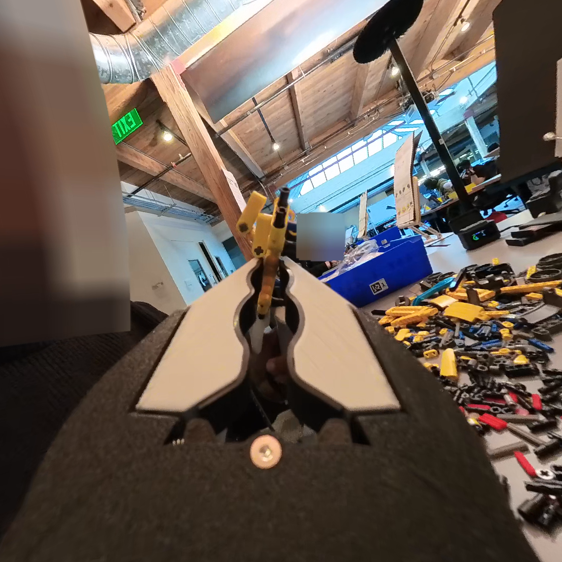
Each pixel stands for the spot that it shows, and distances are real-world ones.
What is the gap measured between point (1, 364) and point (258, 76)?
278.9 cm

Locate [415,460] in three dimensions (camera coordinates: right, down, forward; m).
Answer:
(0.028, 0.037, 0.055)

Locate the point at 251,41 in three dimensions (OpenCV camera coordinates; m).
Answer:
(-0.250, -2.024, 2.255)

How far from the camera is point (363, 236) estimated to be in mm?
2594

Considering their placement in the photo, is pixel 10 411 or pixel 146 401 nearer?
pixel 146 401

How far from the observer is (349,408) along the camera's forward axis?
0.064 m

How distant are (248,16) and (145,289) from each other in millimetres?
3735

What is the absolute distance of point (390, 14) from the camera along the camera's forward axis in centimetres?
148.5

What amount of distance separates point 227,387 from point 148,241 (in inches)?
189.66

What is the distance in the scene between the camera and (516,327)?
0.990 ft

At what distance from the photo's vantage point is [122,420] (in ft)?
0.195

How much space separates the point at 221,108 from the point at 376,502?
2878 millimetres

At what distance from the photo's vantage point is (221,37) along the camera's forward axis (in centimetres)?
215.5

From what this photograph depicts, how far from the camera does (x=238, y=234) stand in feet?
7.372

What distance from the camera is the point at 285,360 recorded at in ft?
0.760

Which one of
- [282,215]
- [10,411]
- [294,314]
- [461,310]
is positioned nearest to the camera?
[294,314]

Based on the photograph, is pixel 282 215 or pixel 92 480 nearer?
pixel 92 480

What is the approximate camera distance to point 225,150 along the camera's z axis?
493.4cm

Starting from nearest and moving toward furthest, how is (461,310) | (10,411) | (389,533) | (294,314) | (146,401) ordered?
(389,533) < (146,401) < (294,314) < (10,411) < (461,310)

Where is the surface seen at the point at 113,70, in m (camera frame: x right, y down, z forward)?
(-1.123, -1.407, 1.755)

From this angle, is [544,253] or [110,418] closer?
[110,418]

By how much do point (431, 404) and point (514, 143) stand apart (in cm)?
55.0

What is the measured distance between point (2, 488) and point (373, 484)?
0.278 meters
